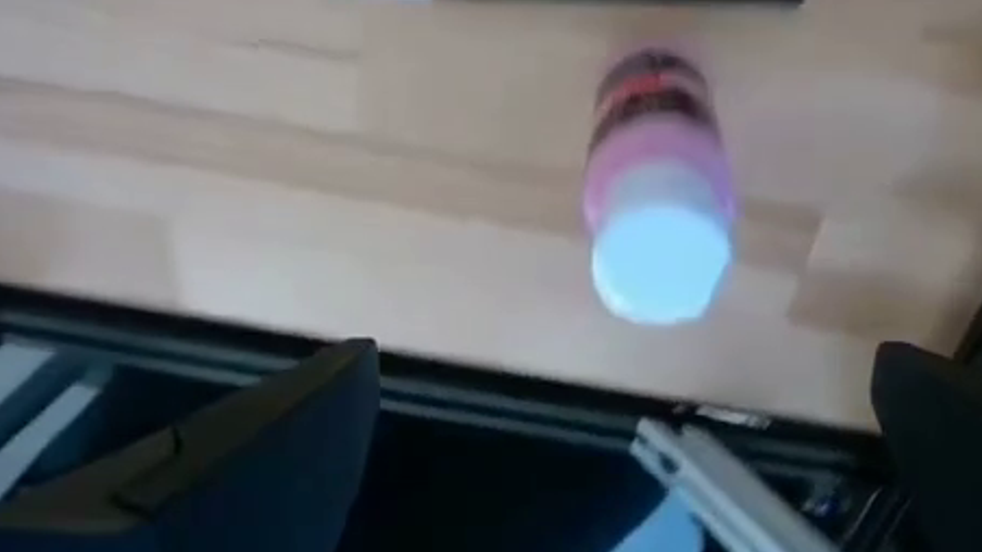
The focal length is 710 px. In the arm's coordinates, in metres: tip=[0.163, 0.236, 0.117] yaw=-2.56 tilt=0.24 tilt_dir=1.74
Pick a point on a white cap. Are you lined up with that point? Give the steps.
White cap: pixel (661, 253)
Spot straight below the gripper: (639, 266)
Offset right in the image: about 0.004 m
Offset up in the image: about 0.003 m
Image right, in the arm's axes = (cos(yaw), sin(yaw)) = (cos(-2.56), sin(-2.56)) = (-0.836, -0.549)
Image up, in the arm's axes = (-sin(yaw), cos(yaw)) = (0.549, -0.836)
Move = offset right * image right + offset up * image up = 0.004 * (-0.836, -0.549) + 0.003 * (0.549, -0.836) = (-0.002, -0.005) m
New position = tip + move = (0.163, 0.236) + (-0.002, -0.005) = (0.161, 0.231) m
Distance to move = sqrt((-0.002)^2 + (-0.005)^2) = 0.005 m
Lined up (within 0.02 m)? 0.005 < 0.02, so yes
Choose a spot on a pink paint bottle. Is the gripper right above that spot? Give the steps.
Pink paint bottle: pixel (661, 198)
Spot straight below the gripper: (639, 266)
Offset right in the image: about 0.004 m
Offset up in the image: about 0.012 m
Image right, in the arm's axes = (cos(yaw), sin(yaw)) = (cos(-2.56), sin(-2.56)) = (-0.836, -0.549)
Image up, in the arm's axes = (-sin(yaw), cos(yaw)) = (0.549, -0.836)
Move = offset right * image right + offset up * image up = 0.004 * (-0.836, -0.549) + 0.012 * (0.549, -0.836) = (0.003, -0.012) m
New position = tip + move = (0.163, 0.236) + (0.003, -0.012) = (0.166, 0.224) m
Distance to move = sqrt(0.003^2 + (-0.012)^2) = 0.012 m
Lined up (within 0.02 m)? 0.012 < 0.02, so yes
